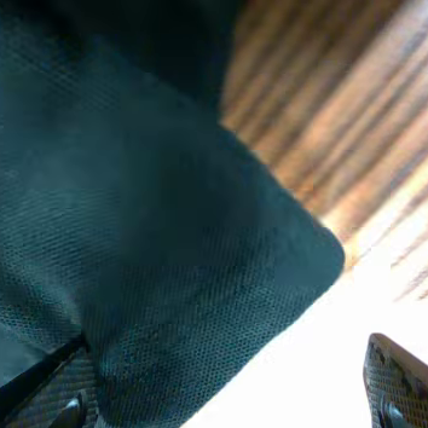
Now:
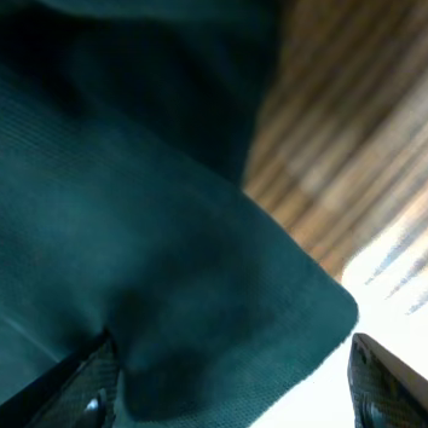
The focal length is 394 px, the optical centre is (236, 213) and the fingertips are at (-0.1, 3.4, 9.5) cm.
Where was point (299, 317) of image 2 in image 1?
[273, 262]
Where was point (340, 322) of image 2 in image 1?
[319, 265]
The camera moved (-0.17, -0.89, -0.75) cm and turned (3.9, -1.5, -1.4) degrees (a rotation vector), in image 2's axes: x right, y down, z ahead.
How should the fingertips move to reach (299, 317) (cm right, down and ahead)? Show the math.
Match in image 1: (273, 262)
Lens distortion: small
With the camera's turn undone = (273, 262) rotated by (-3.9, 1.5, 1.4) degrees = (282, 291)
Shift in y = 291 - 317 = -26 px
Pixels from centre = 291 - 213 = 78 px
Depth = (focal length * move down - pixels from centre * move ahead) / shift = (394 * (-0.89) - 78 * (-0.75)) / (-26) = (-350.66 - (-58.5)) / (-26) = -292.16 / (-26) = 11.2 cm
Right of the camera = (x - centre x) * depth / focal length = (299 - 236) * 11.2 / 394 = 1.8 cm
Down from the camera = (y - centre y) * depth / focal length = (317 - 213) * 11.2 / 394 = 3.0 cm
Offset = (right, down, depth) - fingertips = (1.8, 3.0, 11.2) - (-0.1, 3.4, 9.5) = (1.9, -0.4, 1.7) cm
Between the fingers? no
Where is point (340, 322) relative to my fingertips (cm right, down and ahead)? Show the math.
Match in image 1: (319, 265)
Lens distortion: small
With the camera's turn undone = (319, 265) rotated by (-3.9, 1.5, 1.4) degrees = (329, 295)
Shift in y = 295 - 322 = -27 px
Pixels from centre = 295 - 213 = 82 px
Depth = (focal length * move down - pixels from centre * move ahead) / shift = (394 * (-0.89) - 82 * (-0.75)) / (-27) = (-350.66 - (-61.5)) / (-27) = -289.16 / (-27) = 10.7 cm
Right of the camera = (x - centre x) * depth / focal length = (340 - 236) * 10.7 / 394 = 2.8 cm
Down from the camera = (y - centre y) * depth / focal length = (322 - 213) * 10.7 / 394 = 3.0 cm
Offset = (right, down, depth) - fingertips = (2.8, 3.0, 10.7) - (-0.1, 3.4, 9.5) = (2.9, -0.4, 1.2) cm
Between the fingers? maybe
